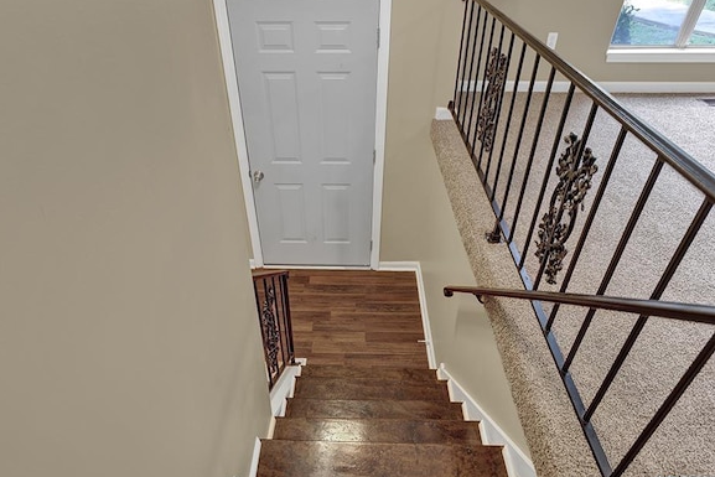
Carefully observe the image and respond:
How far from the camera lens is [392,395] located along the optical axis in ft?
8.97

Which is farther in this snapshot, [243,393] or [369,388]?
[369,388]

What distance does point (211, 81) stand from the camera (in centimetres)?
138

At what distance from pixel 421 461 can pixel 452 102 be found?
2320mm

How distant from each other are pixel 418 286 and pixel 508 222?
1921 mm

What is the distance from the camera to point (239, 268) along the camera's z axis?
5.84 ft

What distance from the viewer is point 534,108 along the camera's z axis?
3.36 m

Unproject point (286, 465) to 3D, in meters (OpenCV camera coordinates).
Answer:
(-0.33, 1.06, 2.04)

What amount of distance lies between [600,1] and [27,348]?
4017 millimetres

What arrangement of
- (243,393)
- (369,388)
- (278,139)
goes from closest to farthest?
(243,393), (369,388), (278,139)

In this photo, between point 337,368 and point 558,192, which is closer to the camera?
point 558,192

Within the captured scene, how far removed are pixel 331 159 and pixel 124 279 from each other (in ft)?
8.91

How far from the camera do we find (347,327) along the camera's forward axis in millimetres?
3593

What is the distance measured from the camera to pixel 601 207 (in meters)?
2.26

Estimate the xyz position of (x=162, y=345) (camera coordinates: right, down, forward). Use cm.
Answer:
(-47, 26, 108)

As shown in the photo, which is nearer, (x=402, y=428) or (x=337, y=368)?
(x=402, y=428)

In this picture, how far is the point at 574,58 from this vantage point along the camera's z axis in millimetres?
3556

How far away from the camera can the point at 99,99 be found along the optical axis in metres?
0.79

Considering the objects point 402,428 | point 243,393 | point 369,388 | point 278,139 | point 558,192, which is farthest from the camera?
point 278,139

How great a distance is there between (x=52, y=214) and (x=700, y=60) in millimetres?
4526

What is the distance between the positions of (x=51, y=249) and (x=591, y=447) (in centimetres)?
133

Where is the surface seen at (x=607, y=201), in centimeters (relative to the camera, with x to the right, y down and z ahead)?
(128, -19, 230)

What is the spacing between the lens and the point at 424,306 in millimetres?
3738
